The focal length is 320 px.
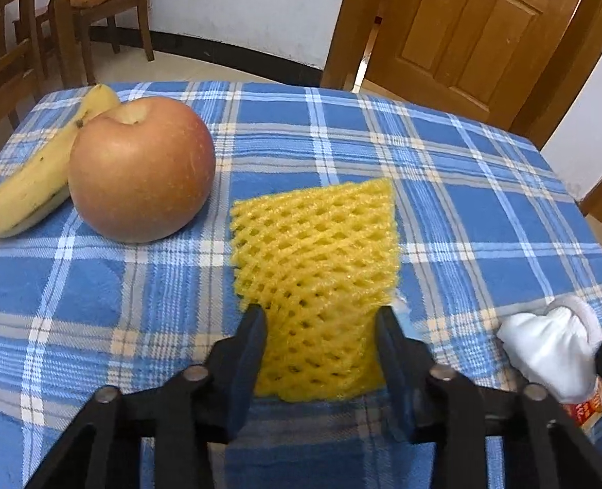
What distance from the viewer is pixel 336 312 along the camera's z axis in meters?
0.117

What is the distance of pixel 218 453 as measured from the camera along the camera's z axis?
100 millimetres

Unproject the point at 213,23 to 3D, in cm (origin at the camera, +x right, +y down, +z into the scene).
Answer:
(-43.9, -104.3, 120.0)

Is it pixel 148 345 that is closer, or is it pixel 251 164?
pixel 148 345

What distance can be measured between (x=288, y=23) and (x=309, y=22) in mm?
100

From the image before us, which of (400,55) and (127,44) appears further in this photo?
(127,44)

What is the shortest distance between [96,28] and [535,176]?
225.5cm

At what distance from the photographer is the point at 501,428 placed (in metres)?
0.061

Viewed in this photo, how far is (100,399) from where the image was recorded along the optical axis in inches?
2.53

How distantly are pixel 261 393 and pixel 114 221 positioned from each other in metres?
0.092

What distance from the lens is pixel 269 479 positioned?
0.317 ft

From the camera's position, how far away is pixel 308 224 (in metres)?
0.133

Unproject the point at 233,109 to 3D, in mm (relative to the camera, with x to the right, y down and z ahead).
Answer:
(-52, -101, 222)

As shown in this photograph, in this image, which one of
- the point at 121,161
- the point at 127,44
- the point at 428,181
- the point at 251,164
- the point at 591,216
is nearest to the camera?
the point at 121,161

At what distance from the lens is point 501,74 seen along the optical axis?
3.429ft

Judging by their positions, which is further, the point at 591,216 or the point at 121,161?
the point at 591,216

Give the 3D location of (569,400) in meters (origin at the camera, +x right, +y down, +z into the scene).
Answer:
(0.122, 0.076, 0.093)

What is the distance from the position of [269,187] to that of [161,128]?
0.079m

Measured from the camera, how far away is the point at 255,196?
17.6cm

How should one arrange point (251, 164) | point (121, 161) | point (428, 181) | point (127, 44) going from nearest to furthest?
point (121, 161)
point (251, 164)
point (428, 181)
point (127, 44)

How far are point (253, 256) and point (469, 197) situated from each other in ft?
0.560

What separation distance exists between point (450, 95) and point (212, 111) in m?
1.438

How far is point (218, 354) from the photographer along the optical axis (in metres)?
0.089
